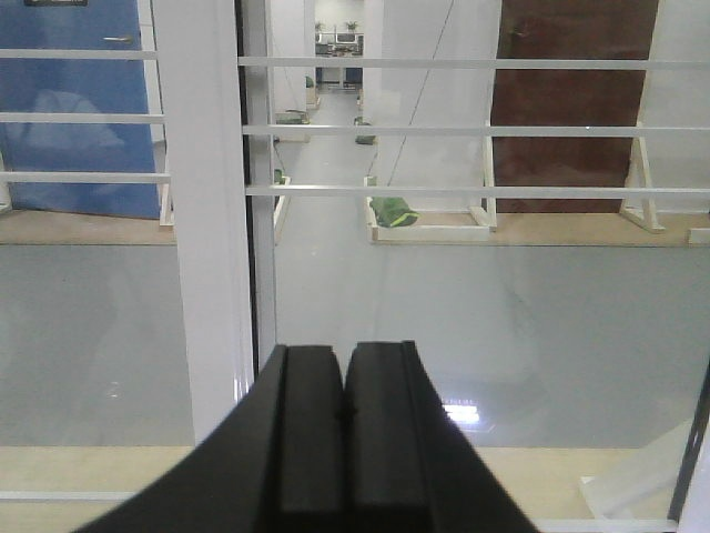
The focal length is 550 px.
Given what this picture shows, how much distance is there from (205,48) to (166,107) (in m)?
0.073

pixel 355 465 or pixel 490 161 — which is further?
pixel 490 161

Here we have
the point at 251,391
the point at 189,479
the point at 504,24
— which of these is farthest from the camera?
the point at 504,24

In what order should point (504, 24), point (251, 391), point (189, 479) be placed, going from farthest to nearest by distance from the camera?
point (504, 24), point (251, 391), point (189, 479)

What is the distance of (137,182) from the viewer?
0.595m

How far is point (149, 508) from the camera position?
0.219 ft

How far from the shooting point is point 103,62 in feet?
1.811

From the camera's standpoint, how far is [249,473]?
75 mm

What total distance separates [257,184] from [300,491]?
1.739ft

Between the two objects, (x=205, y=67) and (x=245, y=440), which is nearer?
(x=245, y=440)

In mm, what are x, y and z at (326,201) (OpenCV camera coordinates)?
(-15, -46, 603)

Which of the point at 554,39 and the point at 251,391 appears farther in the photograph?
the point at 554,39

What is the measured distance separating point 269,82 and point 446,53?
7.13 inches

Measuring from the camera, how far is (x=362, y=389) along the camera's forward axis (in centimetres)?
9.4

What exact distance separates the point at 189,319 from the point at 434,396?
58.1 centimetres

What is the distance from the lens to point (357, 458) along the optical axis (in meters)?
0.079

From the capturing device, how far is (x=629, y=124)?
0.569 metres

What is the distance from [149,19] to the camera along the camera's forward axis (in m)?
0.535

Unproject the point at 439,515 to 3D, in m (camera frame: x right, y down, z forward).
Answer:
(0.013, 0.035, 0.070)

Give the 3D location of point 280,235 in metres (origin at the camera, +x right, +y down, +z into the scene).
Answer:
(-0.068, -0.008, 0.608)

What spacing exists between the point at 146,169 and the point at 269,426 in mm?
552

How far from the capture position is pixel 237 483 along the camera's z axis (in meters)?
0.073

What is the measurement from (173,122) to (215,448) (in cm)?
53.3
